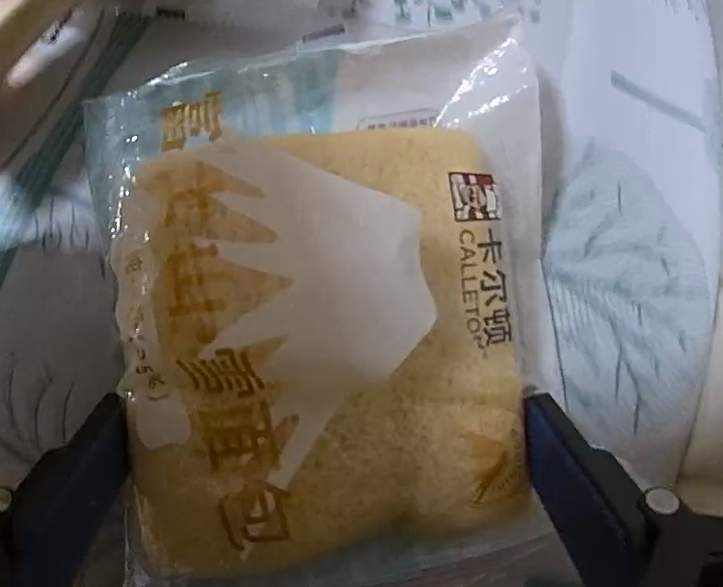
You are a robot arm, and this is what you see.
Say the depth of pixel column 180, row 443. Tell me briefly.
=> Looks like 9.8 centimeters.
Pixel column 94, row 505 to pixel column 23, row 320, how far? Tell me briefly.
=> About 7.7 centimeters.
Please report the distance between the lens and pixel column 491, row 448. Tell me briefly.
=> Estimated at 10.7 centimeters.
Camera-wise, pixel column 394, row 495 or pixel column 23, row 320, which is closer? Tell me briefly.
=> Pixel column 394, row 495 is nearer the lens.
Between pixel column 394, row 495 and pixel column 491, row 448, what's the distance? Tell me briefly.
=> Approximately 2.5 centimeters.
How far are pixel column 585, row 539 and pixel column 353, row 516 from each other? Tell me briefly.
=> I get 5.1 centimeters.
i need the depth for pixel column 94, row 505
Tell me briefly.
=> 8.2 centimeters from the camera.
